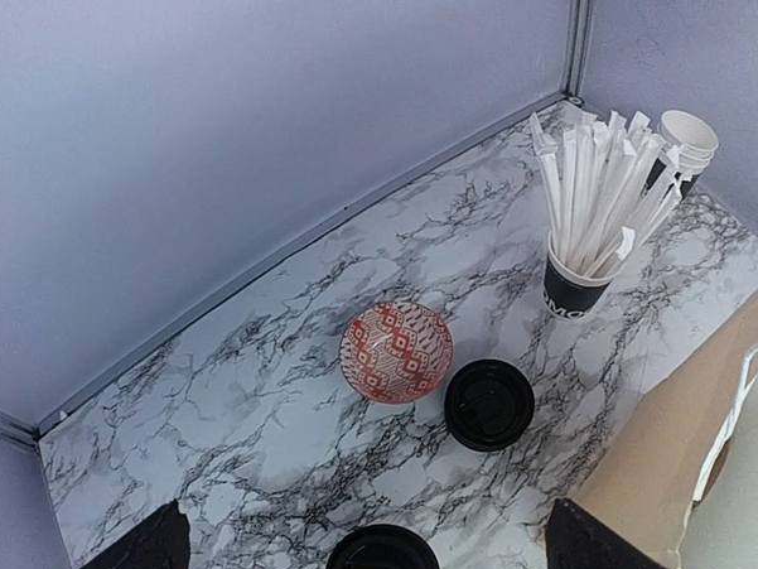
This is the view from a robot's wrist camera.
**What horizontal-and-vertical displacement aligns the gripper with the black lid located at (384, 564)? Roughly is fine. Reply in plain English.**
1 cm to the right and 20 cm down in the gripper frame.

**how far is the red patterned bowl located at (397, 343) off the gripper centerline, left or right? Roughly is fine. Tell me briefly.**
Probably 4 cm to the right.

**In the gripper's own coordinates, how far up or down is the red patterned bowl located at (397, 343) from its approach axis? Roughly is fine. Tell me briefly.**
It's 15 cm down.

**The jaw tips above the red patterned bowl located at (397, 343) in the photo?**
No.

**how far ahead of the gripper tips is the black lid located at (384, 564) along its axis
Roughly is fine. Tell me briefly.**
11 cm in the pointing direction.

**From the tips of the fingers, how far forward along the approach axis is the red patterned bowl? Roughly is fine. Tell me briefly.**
About 36 cm, forward only.

